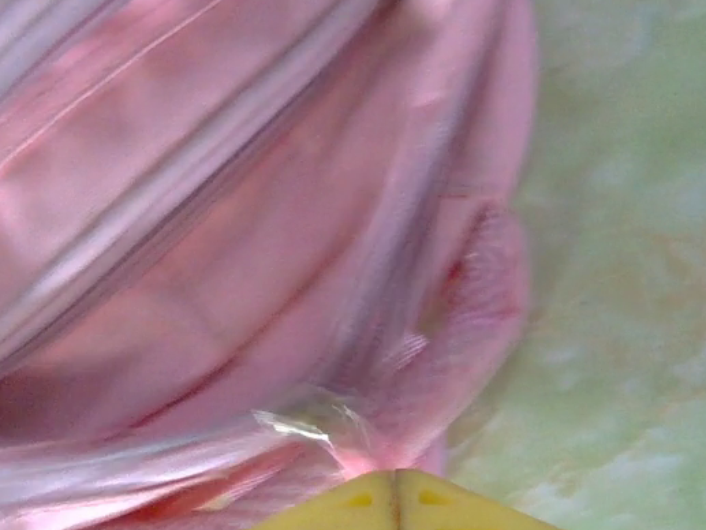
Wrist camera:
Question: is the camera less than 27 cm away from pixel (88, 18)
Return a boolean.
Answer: True

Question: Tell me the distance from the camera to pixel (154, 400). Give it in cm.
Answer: 17.1 cm.

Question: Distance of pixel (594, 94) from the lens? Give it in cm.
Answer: 18.0 cm.

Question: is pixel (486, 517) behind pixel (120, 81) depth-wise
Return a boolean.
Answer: False

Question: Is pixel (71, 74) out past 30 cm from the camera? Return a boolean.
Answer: False

